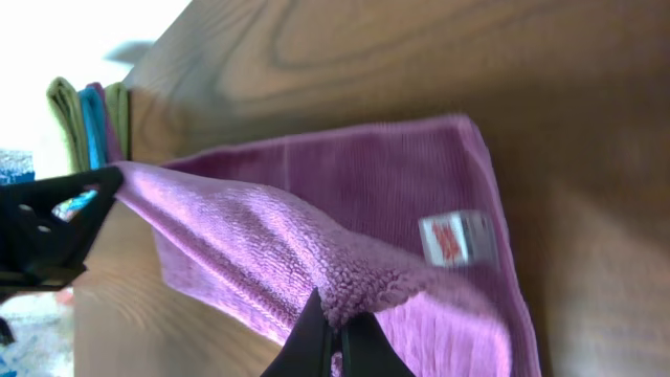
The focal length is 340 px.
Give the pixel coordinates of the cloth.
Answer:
[314, 209]

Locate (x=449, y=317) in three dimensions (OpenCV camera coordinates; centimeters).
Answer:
(4.9, 5.4, 13.9)

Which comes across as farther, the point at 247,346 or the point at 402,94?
the point at 247,346

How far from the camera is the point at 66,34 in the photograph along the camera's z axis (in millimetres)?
418

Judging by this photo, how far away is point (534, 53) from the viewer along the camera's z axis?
0.407ft

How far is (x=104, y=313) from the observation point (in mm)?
582

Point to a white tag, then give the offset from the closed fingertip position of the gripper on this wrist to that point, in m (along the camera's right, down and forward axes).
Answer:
(458, 240), offset (0.052, -0.013, 0.043)

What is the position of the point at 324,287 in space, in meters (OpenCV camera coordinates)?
(-0.002, 0.027, 0.090)

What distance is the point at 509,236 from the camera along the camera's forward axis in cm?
13.0

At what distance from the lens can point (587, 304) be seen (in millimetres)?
113

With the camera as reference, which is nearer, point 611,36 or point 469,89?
point 611,36

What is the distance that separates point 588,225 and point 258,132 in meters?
0.204

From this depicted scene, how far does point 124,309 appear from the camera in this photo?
495mm

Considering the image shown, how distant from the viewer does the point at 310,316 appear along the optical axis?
74mm

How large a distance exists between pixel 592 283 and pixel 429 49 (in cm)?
11.2

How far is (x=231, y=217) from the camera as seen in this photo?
0.613 feet

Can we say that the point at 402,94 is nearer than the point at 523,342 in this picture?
No

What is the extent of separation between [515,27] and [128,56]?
19.53 inches

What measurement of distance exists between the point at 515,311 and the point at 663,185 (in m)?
0.061
